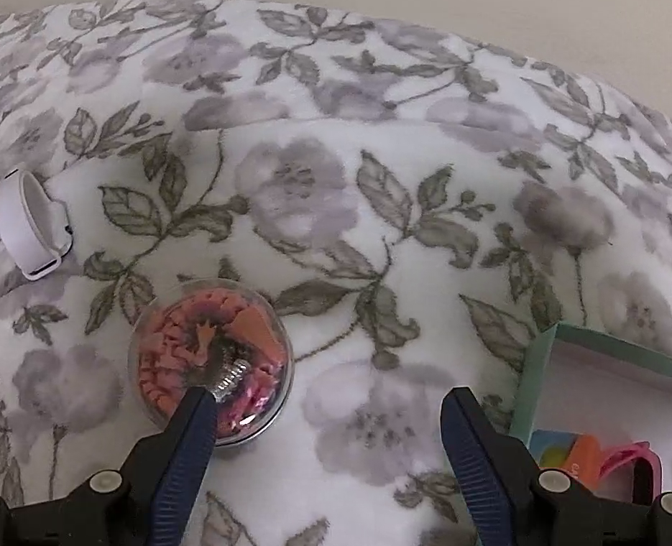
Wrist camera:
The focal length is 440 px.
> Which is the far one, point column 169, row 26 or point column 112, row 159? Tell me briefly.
Point column 169, row 26.
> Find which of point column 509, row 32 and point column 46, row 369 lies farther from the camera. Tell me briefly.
Point column 509, row 32, by depth.
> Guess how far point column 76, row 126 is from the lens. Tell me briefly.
I'd say 25.7 cm.
